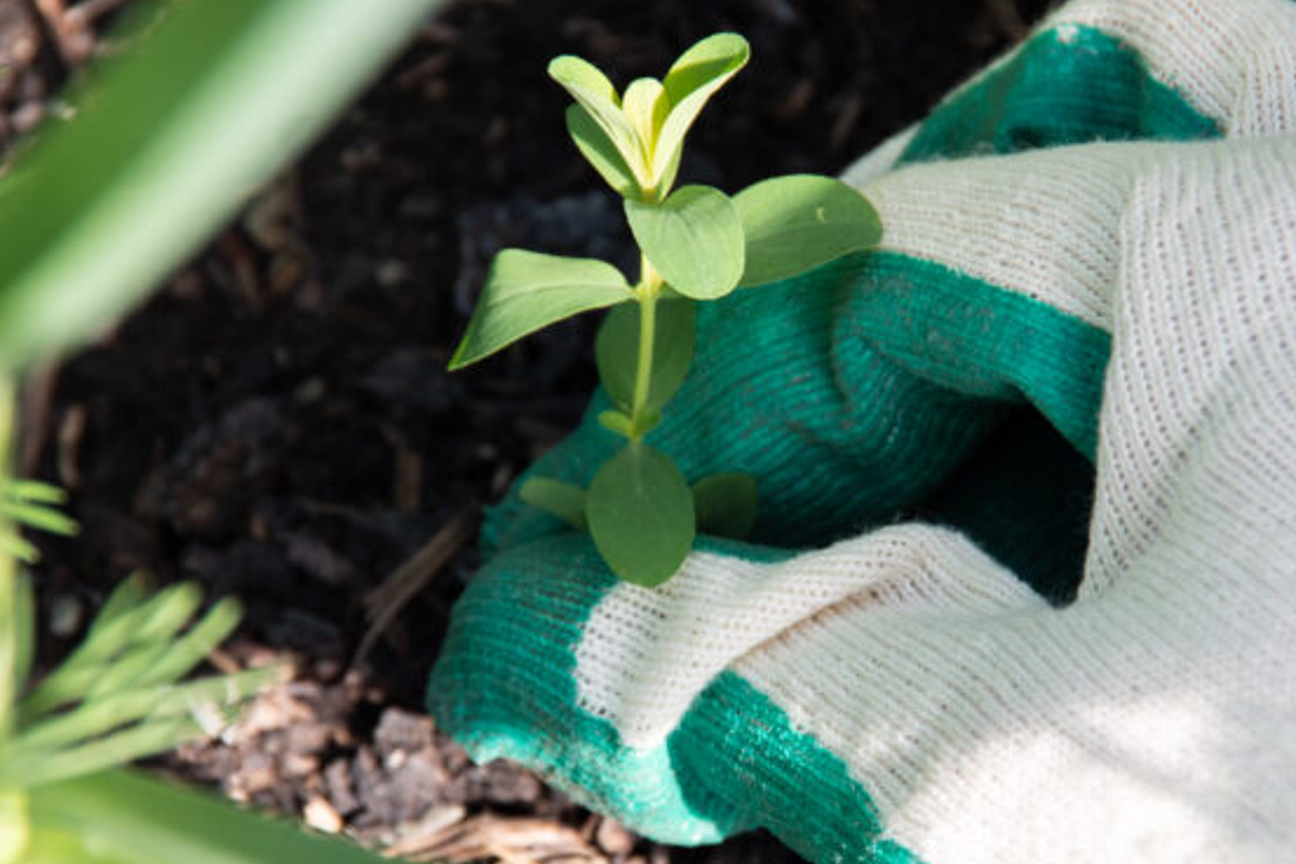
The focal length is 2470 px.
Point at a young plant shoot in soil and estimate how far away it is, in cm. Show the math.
Position in the image: (658, 297)
Opposite edges: (616, 571), (707, 36)
Size in pixels = √((707 - 616)² + (571 - 36)²) = 543 px
True size ≈ 6.2 cm
Depth = focal length × true size / size in pixels = 2470 × 6.2 / 543 = 28.2 cm
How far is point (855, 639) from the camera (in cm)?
28.7
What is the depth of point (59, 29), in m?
0.388
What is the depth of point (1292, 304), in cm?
27.8
